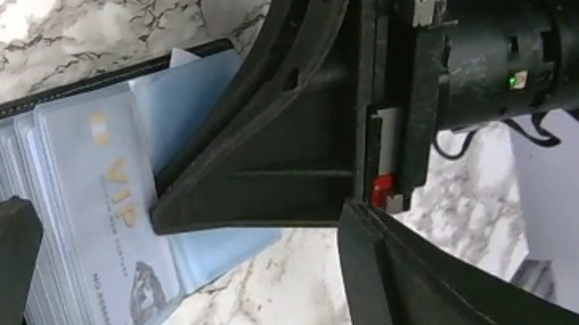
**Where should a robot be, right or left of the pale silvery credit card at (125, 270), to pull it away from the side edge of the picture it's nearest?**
right

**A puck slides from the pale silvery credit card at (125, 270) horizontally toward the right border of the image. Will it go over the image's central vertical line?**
yes

